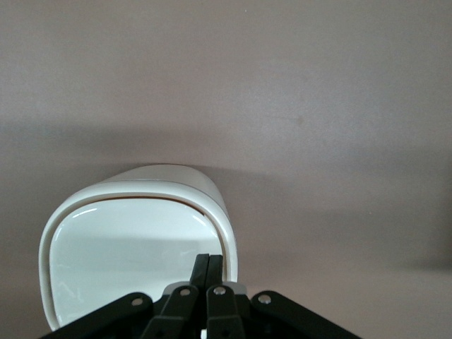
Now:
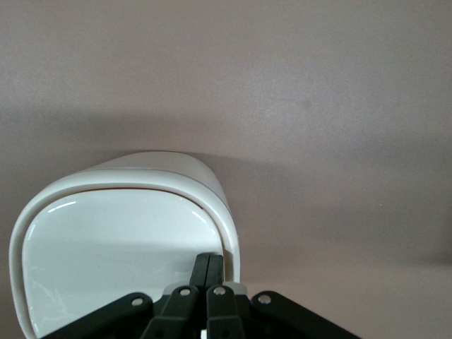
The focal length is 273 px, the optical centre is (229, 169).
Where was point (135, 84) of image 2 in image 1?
[144, 104]
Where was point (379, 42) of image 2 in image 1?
[364, 65]
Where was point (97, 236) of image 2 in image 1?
[114, 238]
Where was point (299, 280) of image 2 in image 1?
[295, 285]
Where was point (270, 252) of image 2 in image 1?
[268, 258]
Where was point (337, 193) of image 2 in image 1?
[329, 202]
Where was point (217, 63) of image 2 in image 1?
[218, 85]
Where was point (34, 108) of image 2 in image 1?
[53, 126]
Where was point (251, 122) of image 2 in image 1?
[249, 137]
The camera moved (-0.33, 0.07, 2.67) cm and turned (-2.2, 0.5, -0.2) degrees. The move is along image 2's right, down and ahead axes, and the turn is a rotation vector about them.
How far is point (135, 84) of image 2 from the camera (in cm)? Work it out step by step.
In image 1: (144, 104)
Lens distortion: small
Without the rotation = (144, 104) rotated by (2.2, -0.5, 0.2) degrees = (141, 92)
Shift in y = 92 - 84 = 8 px, too small to triangulate
Estimated depth ≈ 26.6 cm
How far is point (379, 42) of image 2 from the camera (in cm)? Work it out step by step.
In image 1: (364, 65)
Lens distortion: small
Without the rotation = (364, 65) rotated by (2.2, -0.5, 0.2) degrees = (363, 54)
Shift in x = 363 - 379 = -16 px
Pixels from centre = 363 - 229 = 134 px
Depth = (focal length * move right - pixels from centre * move ahead) / shift = (273 * (-0.33) - 134 * 2.67) / (-16) = (-90.09 - 357.78) / (-16) = -447.87 / (-16) = 28.0 cm
